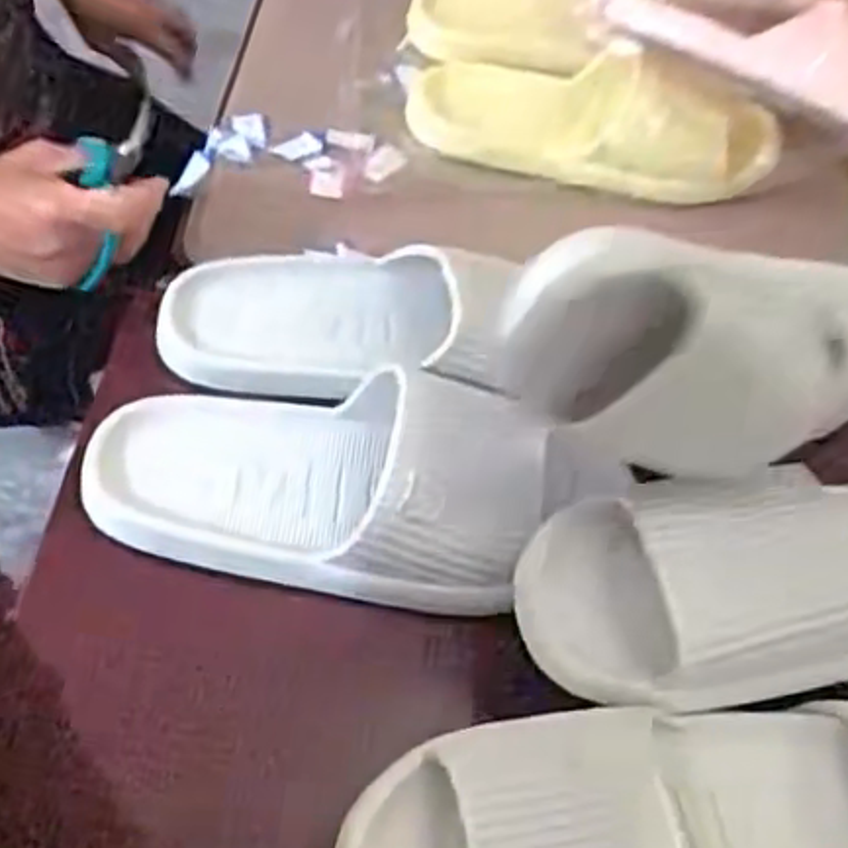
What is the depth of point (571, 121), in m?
0.71
